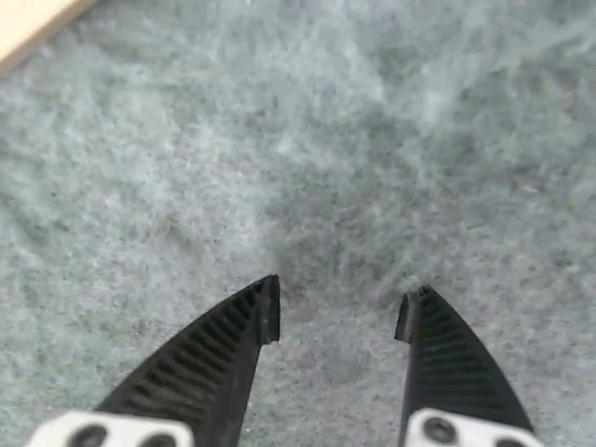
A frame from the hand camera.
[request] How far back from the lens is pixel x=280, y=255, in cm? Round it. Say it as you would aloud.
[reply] twelve centimetres
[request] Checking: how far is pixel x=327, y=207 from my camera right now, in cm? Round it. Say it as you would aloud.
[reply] eleven centimetres
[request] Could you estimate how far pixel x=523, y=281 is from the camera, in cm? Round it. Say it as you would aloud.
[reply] twelve centimetres
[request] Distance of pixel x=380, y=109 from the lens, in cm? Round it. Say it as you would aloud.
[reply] ten centimetres
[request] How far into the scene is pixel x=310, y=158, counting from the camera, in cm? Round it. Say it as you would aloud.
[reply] eleven centimetres
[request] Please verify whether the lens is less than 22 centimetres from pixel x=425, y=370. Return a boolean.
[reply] true
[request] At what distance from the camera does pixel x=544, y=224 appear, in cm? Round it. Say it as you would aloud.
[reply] twelve centimetres
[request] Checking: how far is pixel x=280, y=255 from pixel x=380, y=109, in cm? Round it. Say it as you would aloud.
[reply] five centimetres
